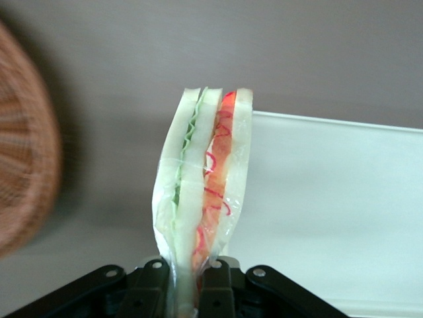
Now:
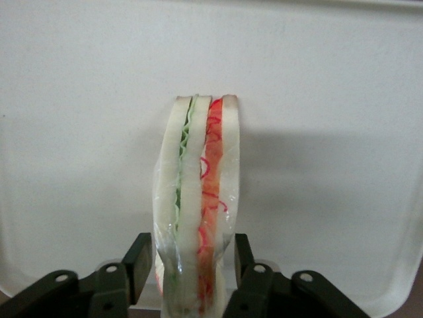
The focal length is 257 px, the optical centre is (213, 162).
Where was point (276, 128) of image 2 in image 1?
[401, 201]
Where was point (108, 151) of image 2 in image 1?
[293, 213]
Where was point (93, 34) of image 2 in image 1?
[302, 146]
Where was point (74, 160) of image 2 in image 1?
[270, 219]
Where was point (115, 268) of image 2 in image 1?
on the gripper
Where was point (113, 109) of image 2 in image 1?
[303, 189]
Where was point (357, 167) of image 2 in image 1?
out of view
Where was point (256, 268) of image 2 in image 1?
on the gripper
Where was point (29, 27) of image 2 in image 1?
[264, 141]
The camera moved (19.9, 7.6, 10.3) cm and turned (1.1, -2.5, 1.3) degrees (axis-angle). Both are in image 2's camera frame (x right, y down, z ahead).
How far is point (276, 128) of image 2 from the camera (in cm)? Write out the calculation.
Same point in image 1: (401, 201)
Lens distortion: small
With the camera's turn undone = (401, 201) rotated by (-1.1, 2.5, -1.3) degrees = (420, 203)
Shift in x = 420 - 276 = 144 px
Pixels from centre = 420 - 213 = 207 px
Depth = (focal length · move right - pixels from centre · move ahead) / shift = (257 · 19.9 - 207 · 10.3) / 144 = (5114.3 - 2132.1) / 144 = 2982.2 / 144 = 20.7 cm
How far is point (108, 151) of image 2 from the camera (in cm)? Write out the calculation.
Same point in image 1: (293, 213)
Lens distortion: small
With the camera's turn undone = (293, 213) rotated by (-1.1, 2.5, -1.3) degrees = (307, 217)
Shift in x = 307 - 108 = 199 px
Pixels from centre = 307 - 213 = 94 px
Depth = (focal length · move right - pixels from centre · move ahead) / shift = (257 · 19.9 - 94 · 10.3) / 199 = (5114.3 - 968.2) / 199 = 4146.1 / 199 = 20.8 cm
